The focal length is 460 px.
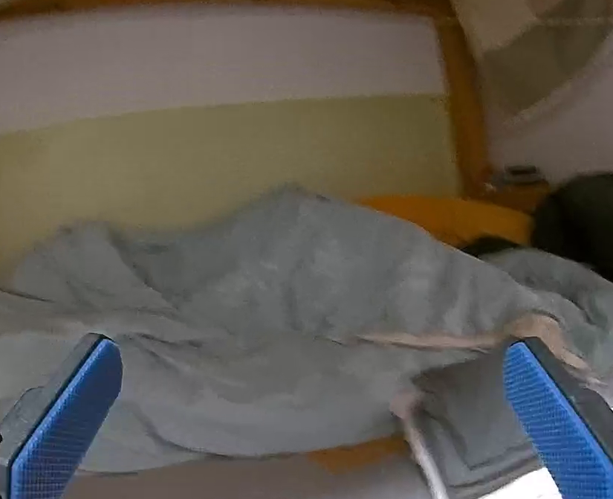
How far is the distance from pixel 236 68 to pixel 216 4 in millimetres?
190

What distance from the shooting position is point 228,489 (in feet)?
1.609

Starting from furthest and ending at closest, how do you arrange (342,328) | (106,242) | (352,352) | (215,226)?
(215,226) > (106,242) > (342,328) > (352,352)

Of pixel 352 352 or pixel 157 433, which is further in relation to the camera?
pixel 352 352

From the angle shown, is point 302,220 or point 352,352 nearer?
point 352,352

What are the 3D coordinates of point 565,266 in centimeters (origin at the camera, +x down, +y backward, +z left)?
(4.1, -75.0, -47.7)

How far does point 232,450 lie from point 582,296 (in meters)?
0.606

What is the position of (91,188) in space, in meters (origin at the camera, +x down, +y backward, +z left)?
(-0.136, -0.993, 0.511)

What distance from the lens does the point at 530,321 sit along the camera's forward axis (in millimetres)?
614

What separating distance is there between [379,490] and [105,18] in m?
1.140

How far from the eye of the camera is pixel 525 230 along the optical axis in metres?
1.023

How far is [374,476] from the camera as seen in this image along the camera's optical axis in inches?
19.22

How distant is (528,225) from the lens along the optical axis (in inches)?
40.73

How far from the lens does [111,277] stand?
0.867 metres

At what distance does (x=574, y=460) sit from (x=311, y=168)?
1.161 meters

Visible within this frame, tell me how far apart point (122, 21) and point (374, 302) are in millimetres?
896

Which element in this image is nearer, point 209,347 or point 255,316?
point 209,347

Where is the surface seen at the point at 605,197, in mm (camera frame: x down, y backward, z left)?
(-82, -702, -547)

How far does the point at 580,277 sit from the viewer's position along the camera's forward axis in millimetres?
709

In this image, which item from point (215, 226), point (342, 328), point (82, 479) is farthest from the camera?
point (215, 226)

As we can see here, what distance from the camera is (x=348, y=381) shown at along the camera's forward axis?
1.999 feet

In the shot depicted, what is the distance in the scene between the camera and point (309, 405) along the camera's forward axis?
0.577 meters

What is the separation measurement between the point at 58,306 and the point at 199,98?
2.004 feet
